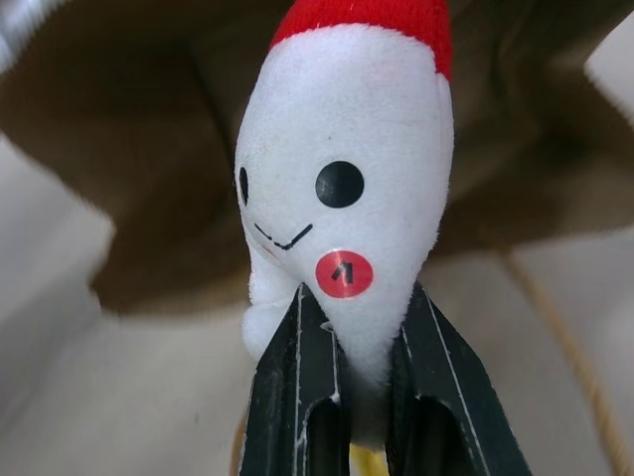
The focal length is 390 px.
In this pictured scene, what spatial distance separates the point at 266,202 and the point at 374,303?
28mm

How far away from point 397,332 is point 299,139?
3.9 centimetres

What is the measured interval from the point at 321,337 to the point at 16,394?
0.253 metres

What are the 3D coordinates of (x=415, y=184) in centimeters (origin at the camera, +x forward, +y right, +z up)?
(6.9, 1.7, 0.9)

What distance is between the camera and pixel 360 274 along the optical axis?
0.067m

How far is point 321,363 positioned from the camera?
61 millimetres

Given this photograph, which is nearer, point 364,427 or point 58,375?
point 364,427

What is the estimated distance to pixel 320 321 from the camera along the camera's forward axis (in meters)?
0.069

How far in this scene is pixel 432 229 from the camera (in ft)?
0.239

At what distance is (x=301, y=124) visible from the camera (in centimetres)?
7.2

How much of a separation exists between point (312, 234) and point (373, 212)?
0.012m

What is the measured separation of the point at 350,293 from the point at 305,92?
0.123 ft

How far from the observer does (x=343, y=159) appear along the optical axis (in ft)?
0.229

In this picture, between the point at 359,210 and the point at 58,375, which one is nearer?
the point at 359,210

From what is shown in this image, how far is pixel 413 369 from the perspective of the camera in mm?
61

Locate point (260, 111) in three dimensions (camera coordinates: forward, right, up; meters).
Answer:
(0.079, -0.011, 0.026)

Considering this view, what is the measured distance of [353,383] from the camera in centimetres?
6.8

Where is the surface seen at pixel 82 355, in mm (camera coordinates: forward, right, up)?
(228, -139, -70)

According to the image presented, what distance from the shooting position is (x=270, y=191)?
7.5 centimetres
